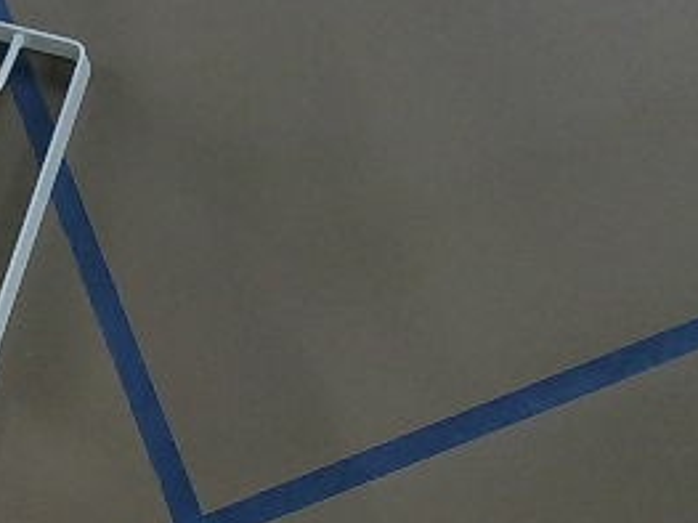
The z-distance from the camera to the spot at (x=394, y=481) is 41cm.
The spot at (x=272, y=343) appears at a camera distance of 42cm.
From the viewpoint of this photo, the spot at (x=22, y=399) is 41cm away.
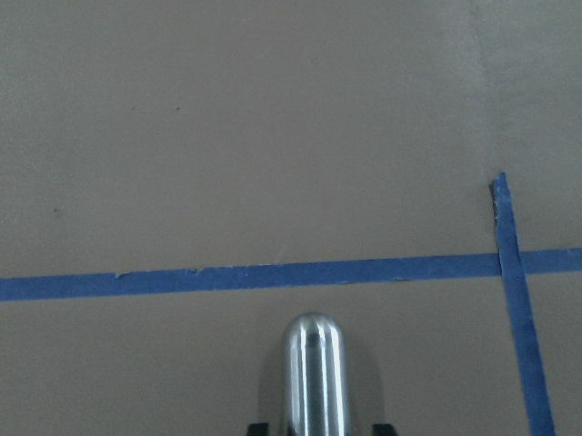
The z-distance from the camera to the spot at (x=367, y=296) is 18cm.
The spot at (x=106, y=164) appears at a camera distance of 19cm.
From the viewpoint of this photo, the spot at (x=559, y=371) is 17cm away.
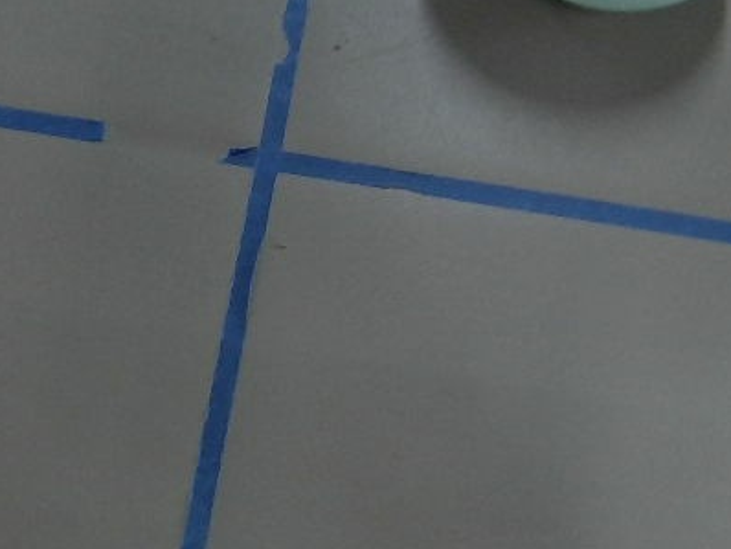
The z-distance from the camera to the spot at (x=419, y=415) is 34cm.
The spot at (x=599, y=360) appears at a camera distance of 35cm.
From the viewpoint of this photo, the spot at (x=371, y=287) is 36cm away.
